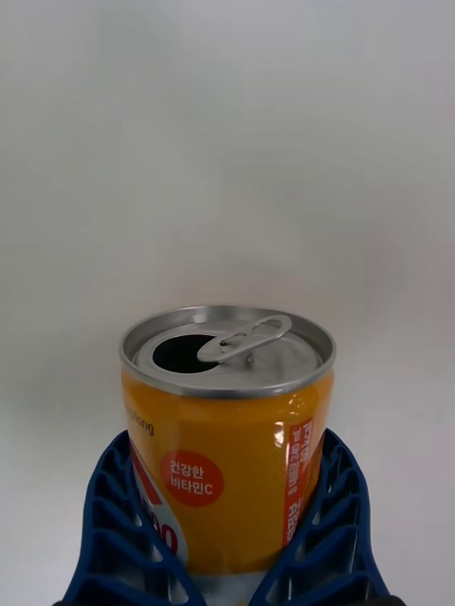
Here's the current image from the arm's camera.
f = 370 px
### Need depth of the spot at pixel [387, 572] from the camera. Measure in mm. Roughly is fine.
~161 millimeters.

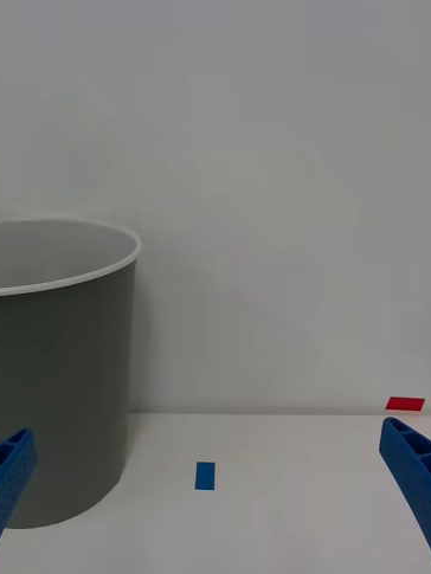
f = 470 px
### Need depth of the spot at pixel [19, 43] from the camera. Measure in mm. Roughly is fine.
~413 millimeters.

